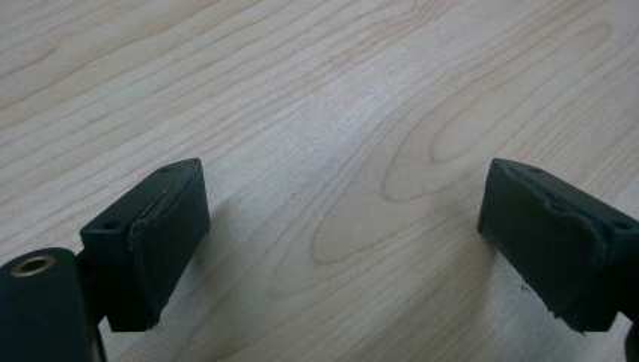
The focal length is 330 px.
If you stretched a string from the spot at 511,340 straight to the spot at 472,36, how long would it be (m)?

0.113m

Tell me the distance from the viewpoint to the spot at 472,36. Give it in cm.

13.4cm

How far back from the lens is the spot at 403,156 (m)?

0.112m

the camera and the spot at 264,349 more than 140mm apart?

no

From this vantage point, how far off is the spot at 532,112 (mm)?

119mm

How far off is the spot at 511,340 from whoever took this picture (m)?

0.090m

